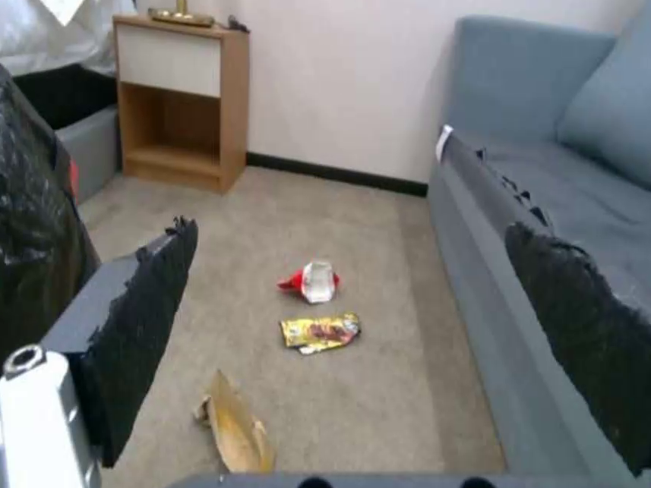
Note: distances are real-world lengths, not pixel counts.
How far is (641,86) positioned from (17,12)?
1635 millimetres

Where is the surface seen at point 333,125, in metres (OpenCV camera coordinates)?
(0.034, -0.391, 1.619)

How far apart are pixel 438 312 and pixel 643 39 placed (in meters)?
0.852

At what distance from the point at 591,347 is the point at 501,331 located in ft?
2.208

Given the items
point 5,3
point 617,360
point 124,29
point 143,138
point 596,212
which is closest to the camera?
point 617,360

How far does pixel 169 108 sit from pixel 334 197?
788 mm

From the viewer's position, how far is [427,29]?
1.468 meters

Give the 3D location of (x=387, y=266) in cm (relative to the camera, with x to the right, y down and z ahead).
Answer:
(19.1, 5.2, 115.5)

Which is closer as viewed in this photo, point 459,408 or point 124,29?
point 459,408

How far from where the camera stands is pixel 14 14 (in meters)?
0.897

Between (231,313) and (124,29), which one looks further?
(124,29)

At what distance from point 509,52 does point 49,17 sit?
145.4 centimetres

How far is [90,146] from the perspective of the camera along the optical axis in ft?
3.976

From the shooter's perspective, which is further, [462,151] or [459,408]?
[462,151]

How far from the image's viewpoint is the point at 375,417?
71.8cm

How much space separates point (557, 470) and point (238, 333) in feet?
2.008

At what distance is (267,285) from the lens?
99.5 cm

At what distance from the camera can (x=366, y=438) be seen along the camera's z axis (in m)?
0.677

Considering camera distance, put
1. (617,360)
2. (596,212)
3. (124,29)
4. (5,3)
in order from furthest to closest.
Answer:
(124,29), (5,3), (596,212), (617,360)

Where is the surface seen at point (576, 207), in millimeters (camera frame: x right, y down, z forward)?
(478, -52, 707)

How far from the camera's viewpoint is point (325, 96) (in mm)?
1583

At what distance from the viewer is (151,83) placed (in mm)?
1293

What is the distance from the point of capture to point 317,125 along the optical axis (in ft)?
5.332
